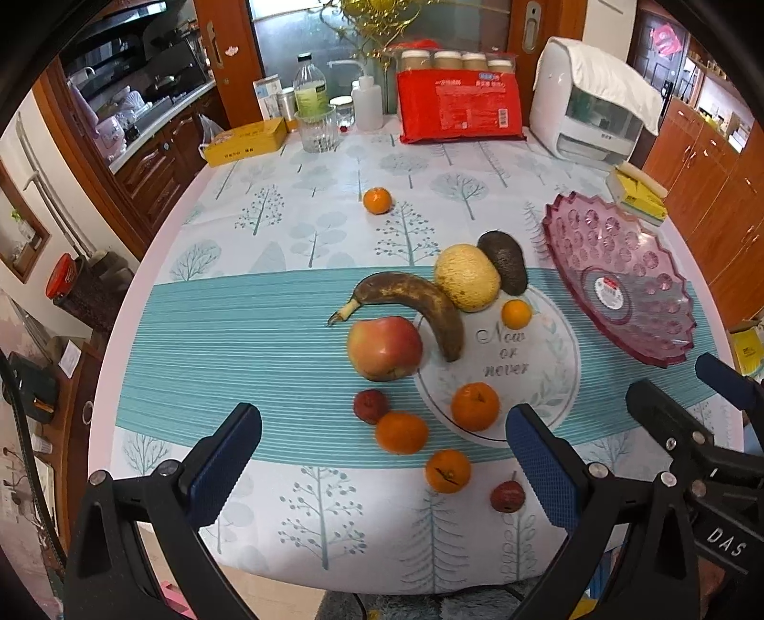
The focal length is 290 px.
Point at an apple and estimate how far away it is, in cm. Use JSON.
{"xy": [383, 347], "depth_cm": 24.6}
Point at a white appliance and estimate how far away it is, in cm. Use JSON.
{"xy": [592, 126], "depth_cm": 39.0}
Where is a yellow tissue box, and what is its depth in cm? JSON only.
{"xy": [256, 139], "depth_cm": 50.1}
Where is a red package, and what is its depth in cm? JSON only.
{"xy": [444, 104], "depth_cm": 43.6}
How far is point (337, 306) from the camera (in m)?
0.334
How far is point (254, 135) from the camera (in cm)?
50.1
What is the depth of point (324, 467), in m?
0.250
